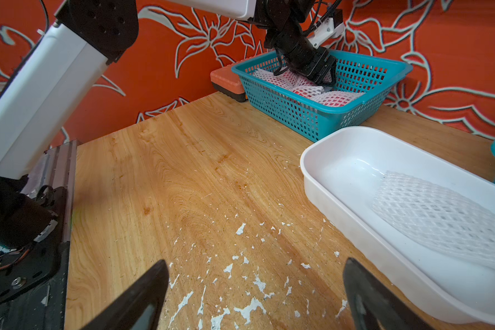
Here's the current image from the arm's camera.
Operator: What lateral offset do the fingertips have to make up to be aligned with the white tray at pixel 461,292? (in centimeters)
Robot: 22.7 right
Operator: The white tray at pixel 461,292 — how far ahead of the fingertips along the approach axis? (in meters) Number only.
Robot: 0.065
